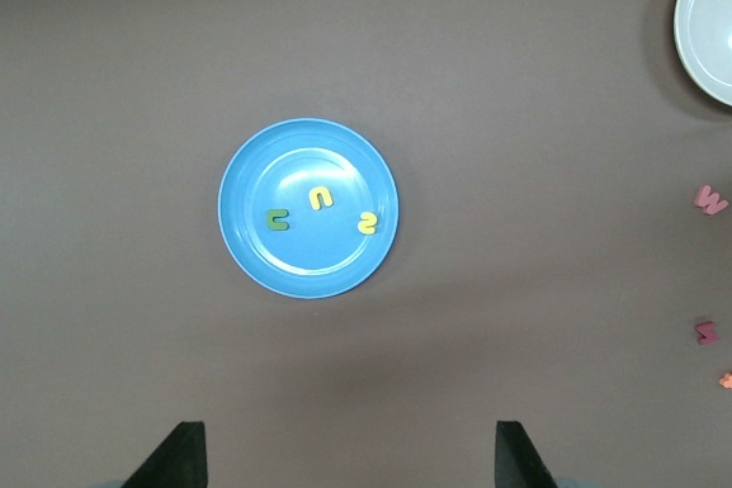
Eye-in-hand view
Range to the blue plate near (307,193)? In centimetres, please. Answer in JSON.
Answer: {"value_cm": 55.3}
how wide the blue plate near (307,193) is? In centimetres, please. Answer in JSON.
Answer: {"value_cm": 19.7}
